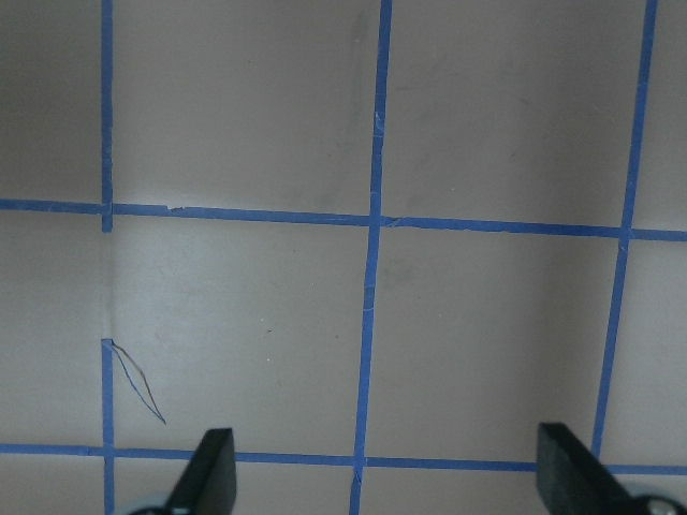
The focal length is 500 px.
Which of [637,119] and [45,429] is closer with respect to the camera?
[637,119]

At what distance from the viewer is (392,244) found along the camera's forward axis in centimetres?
47.1

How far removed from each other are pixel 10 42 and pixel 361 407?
0.462m

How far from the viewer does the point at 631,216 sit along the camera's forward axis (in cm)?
47.3

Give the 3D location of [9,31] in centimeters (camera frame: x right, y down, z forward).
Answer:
(-29.2, -19.9, 43.1)

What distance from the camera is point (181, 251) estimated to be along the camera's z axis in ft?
1.528

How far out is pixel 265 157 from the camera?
0.454 meters

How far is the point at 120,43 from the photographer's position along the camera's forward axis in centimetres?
43.4

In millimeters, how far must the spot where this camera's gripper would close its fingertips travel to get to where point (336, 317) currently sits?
320

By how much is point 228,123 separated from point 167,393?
265 mm

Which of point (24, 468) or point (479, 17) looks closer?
point (479, 17)

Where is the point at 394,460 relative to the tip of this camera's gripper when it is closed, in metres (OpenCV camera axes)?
(0.038, 0.147, 0.346)

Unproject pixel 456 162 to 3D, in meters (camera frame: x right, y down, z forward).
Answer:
(0.103, -0.089, 0.460)

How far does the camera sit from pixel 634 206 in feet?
1.548

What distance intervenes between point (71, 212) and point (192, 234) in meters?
0.112

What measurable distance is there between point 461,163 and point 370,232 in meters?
0.104

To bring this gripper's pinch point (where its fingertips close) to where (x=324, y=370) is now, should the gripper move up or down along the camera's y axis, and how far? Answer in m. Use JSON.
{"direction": "down", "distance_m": 0.052}

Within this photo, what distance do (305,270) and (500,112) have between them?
23.1cm

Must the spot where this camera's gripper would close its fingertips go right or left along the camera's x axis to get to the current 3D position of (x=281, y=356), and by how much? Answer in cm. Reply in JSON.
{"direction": "left", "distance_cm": 7.3}

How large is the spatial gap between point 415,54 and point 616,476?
0.472 m

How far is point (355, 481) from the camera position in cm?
50.6

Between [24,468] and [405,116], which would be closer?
[405,116]

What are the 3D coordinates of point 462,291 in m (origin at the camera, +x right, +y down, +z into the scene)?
(0.113, 0.031, 0.480)

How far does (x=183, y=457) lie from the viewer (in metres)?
0.496

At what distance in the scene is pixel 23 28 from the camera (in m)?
0.431
